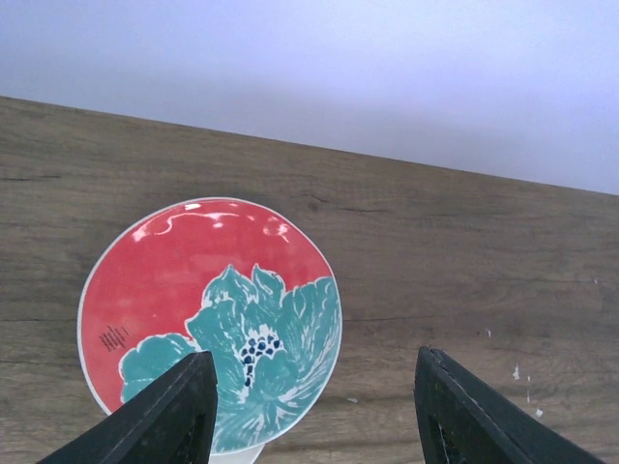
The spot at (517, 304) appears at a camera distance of 48 cm.
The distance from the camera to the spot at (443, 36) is 36 cm.
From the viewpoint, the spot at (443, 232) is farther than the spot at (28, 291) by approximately 18 cm.
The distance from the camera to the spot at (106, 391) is 27 cm.
